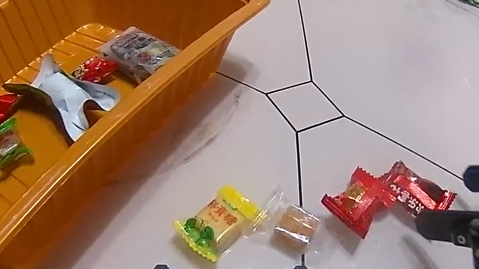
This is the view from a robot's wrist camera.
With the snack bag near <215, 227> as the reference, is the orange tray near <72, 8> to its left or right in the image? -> left
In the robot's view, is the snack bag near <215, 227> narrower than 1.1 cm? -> no
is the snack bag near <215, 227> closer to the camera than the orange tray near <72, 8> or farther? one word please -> closer
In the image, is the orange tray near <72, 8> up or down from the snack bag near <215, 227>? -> up
